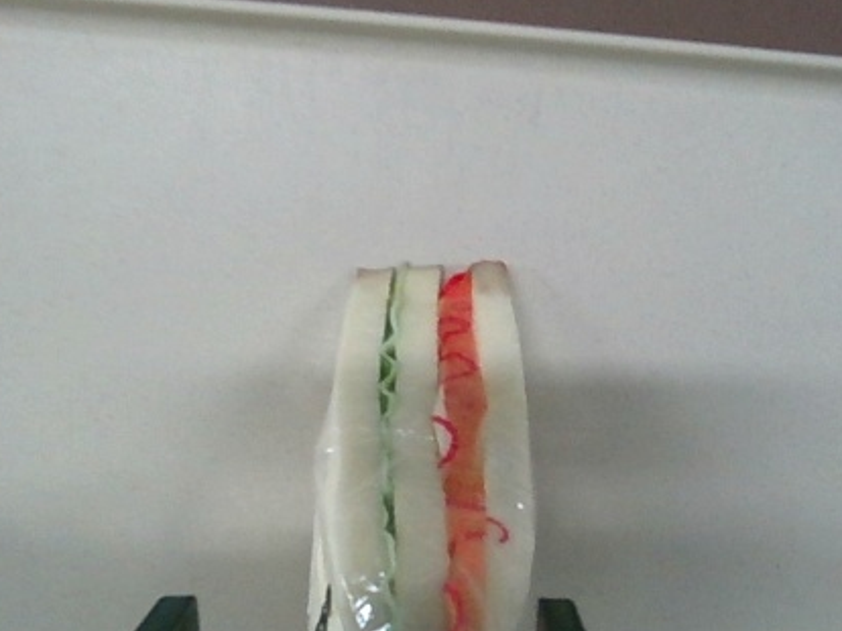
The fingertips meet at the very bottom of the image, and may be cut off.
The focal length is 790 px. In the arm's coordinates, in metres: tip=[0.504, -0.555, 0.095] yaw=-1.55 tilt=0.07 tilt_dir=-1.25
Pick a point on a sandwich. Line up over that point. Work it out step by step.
Sandwich: pixel (419, 579)
Spot straight below the gripper: (372, 588)
Gap right in the image ~ 0.011 m
Gap up in the image ~ 0.001 m
Image right, in the arm's axes = (cos(yaw), sin(yaw)) = (cos(-1.55), sin(-1.55)) = (0.021, -1.000)
Image up, in the arm's axes = (-sin(yaw), cos(yaw)) = (1.000, 0.021)
Move = gap right * image right + gap up * image up = 0.011 * (0.021, -1.000) + 0.001 * (1.000, 0.021) = (0.001, -0.011) m
New position = tip + move = (0.504, -0.555) + (0.001, -0.011) = (0.505, -0.566) m
Distance to move = sqrt(0.001**2 + (-0.011)**2) = 0.011 m
Lined up before the move (within 0.02 m)? 0.011 < 0.02, so yes
